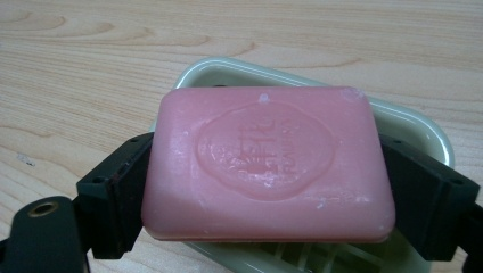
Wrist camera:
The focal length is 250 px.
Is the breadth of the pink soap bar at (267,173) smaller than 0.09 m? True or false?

true

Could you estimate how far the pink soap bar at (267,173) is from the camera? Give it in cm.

7.2 cm

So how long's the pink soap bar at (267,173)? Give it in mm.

71 mm

